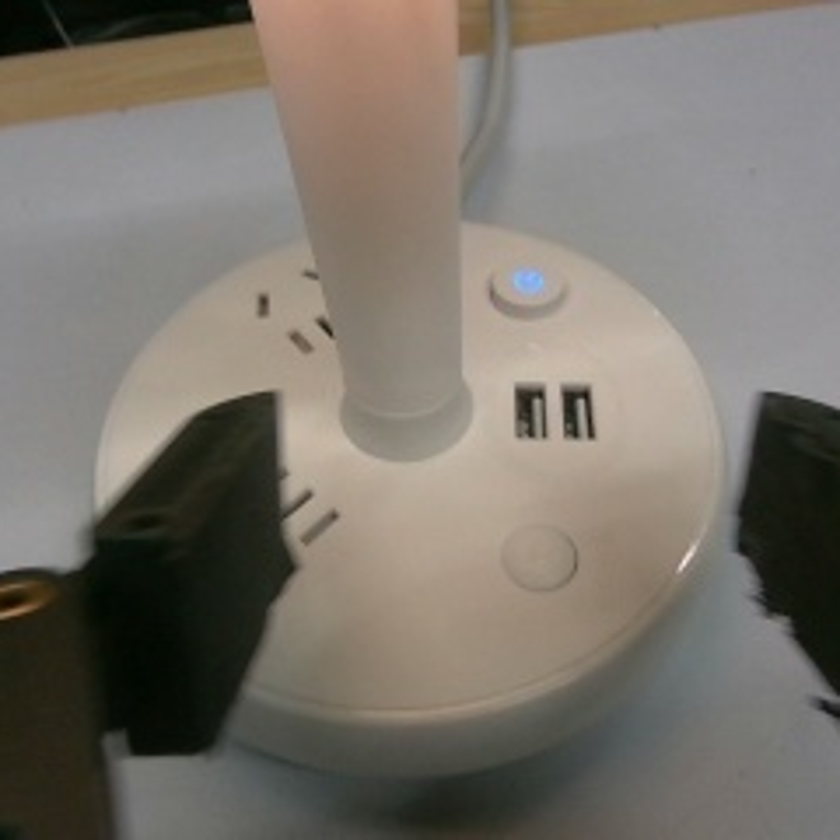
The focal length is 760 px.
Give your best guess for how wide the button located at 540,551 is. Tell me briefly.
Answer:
Around 1.1 centimetres, I'd say.
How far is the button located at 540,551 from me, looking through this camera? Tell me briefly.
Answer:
Around 12.5 centimetres.
